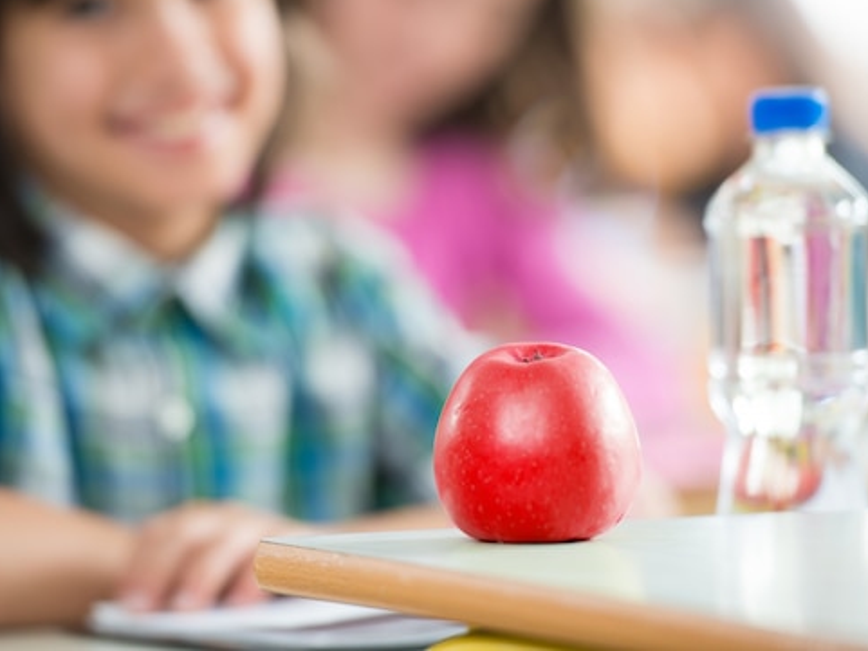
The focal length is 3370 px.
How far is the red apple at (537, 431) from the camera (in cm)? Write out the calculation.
Edge pixels: (433, 450), (642, 450)
Physical size ≈ 6.8 cm
Apparent size = 642 − 433 = 209 px
Distance = focal length × physical size / apparent size = 3370 × 6.8 / 209 = 109.6 cm
